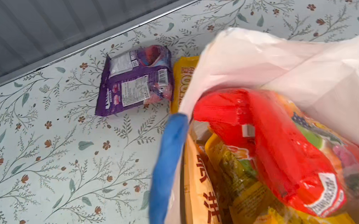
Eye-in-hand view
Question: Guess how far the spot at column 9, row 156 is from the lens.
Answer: Looks like 45.7cm.

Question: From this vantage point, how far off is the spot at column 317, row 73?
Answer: Close to 22.9cm.

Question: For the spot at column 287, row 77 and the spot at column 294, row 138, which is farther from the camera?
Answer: The spot at column 287, row 77 is deeper.

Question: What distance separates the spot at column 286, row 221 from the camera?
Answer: That's 21.6cm.

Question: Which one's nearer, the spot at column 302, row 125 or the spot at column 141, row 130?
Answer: Looks like the spot at column 302, row 125.

